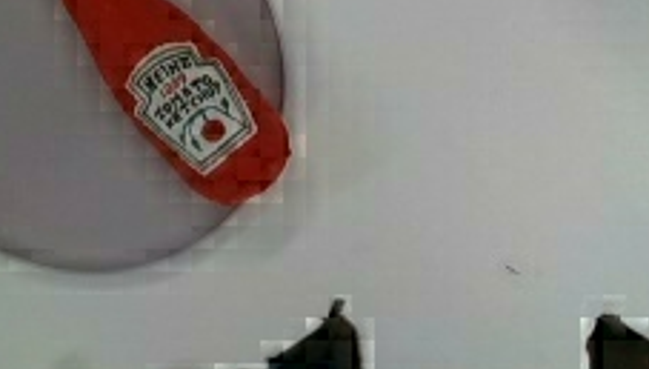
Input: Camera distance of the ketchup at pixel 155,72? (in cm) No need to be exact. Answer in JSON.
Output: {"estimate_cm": 46}
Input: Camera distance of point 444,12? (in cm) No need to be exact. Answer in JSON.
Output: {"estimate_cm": 55}
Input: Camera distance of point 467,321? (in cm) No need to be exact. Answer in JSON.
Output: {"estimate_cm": 55}
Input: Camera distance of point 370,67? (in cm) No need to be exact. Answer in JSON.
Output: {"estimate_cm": 55}
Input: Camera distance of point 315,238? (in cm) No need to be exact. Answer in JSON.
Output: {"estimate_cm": 54}
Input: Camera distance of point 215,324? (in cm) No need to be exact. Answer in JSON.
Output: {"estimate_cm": 54}
